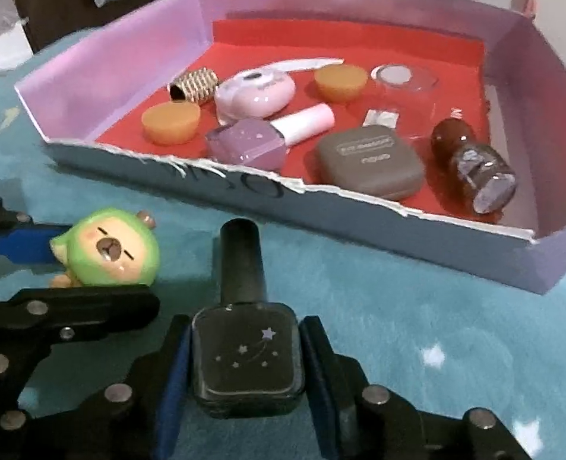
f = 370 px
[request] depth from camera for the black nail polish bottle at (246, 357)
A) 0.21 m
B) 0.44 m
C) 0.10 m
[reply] C) 0.10 m
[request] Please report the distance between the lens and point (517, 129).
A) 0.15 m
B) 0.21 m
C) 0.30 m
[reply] B) 0.21 m
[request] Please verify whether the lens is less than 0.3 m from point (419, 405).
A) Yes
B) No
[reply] A) Yes
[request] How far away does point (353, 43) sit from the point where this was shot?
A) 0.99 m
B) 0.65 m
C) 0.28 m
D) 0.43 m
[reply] C) 0.28 m
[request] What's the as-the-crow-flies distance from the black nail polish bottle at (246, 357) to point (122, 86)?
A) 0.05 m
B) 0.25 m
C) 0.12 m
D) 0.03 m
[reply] B) 0.25 m
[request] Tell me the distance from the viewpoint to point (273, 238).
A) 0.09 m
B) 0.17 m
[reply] B) 0.17 m
